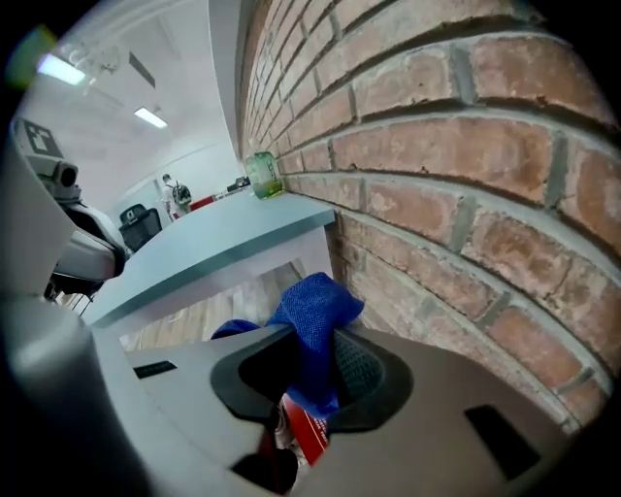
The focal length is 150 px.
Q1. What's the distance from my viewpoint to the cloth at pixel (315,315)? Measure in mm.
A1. It's 96 millimeters away.

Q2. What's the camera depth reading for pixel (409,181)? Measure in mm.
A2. It's roughly 118 millimeters from the lens.

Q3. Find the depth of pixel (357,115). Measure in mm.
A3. That's 130 millimeters.

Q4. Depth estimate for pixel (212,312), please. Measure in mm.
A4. Approximately 1079 millimeters.

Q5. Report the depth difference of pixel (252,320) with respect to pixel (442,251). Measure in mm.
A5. 852 millimeters.

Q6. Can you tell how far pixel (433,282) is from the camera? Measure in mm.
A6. Maybe 132 millimeters.

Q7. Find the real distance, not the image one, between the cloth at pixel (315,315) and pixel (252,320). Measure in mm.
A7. Close to 1082 millimeters.

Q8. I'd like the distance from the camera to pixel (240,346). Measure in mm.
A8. Roughly 63 millimeters.

